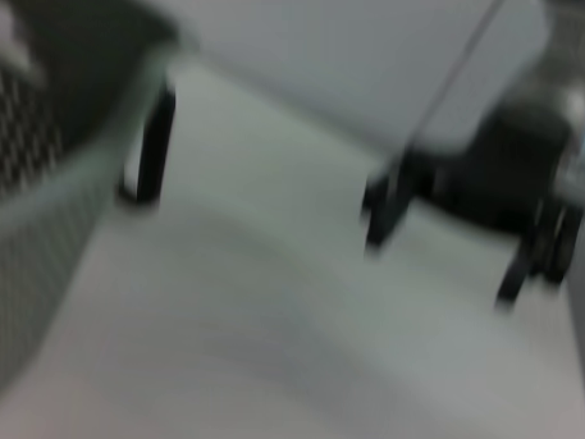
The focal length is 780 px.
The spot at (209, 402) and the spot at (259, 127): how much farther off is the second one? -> That's about 39.4 cm.
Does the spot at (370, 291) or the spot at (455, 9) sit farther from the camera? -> The spot at (455, 9) is farther.
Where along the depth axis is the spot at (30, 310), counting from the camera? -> About 31.2 cm.
